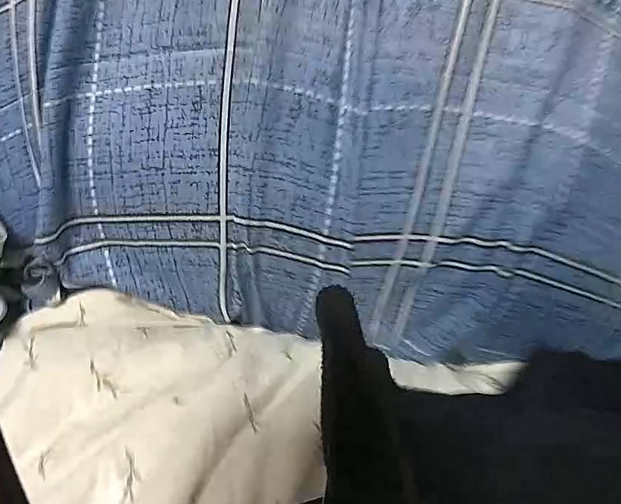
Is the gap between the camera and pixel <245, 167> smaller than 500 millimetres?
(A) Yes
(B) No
A
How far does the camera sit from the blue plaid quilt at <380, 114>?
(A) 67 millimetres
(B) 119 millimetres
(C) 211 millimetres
C
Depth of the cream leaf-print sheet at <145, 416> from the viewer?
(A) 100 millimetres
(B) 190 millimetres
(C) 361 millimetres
B
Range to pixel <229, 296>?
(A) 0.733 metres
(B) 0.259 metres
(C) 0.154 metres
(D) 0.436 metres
B
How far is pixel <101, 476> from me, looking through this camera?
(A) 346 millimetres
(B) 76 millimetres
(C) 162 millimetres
C
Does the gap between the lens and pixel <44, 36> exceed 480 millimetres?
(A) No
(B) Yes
A
